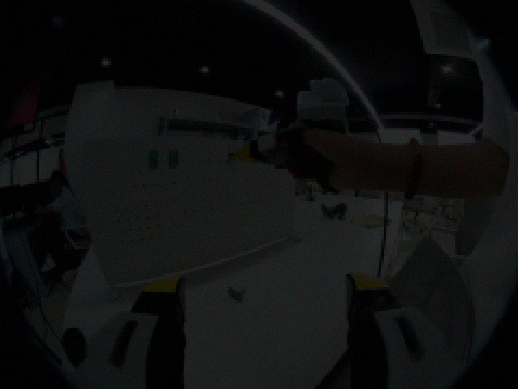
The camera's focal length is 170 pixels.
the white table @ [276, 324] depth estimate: 261 mm.
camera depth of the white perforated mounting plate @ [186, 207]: 413 mm.
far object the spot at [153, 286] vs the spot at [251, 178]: The spot at [251, 178].
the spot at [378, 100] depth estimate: 3172 mm.
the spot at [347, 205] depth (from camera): 1383 mm.
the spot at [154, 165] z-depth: 344 mm.
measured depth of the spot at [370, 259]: 473 mm.
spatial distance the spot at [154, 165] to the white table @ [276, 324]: 434 mm.
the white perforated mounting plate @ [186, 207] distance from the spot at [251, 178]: 226 mm.
